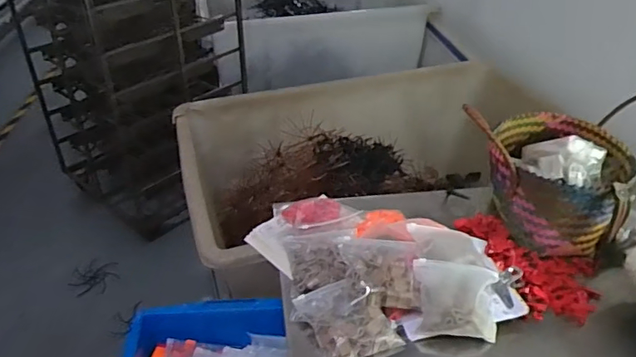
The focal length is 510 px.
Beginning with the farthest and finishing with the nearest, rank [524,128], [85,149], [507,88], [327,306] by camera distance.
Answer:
[85,149]
[507,88]
[524,128]
[327,306]

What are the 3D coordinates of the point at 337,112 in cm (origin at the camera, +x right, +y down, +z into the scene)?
(6.9, -23.0, 179.0)

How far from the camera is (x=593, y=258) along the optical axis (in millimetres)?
1012

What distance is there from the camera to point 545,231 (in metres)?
1.000

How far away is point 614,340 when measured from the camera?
872 mm

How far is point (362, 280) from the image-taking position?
88.4 centimetres

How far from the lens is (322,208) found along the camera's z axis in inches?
41.88

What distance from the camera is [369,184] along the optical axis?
1716 mm

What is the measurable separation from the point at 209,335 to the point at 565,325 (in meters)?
0.683

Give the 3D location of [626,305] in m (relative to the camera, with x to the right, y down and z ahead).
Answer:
(0.547, 0.226, 0.929)

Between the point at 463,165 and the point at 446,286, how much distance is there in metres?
1.397

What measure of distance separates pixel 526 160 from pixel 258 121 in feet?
3.396

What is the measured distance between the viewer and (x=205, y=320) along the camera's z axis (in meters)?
1.043

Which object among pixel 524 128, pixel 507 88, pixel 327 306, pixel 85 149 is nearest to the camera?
pixel 327 306

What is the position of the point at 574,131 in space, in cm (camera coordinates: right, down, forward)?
(52.3, -9.5, 106.6)

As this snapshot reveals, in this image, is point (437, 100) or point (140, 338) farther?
point (437, 100)

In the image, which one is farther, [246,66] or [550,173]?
[246,66]

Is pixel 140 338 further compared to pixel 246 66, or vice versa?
pixel 246 66

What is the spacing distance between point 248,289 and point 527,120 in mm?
1201

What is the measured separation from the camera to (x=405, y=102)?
1975 mm

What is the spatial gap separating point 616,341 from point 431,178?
1.341 m

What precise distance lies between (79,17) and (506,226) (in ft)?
6.753

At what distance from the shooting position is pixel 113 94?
1.931m
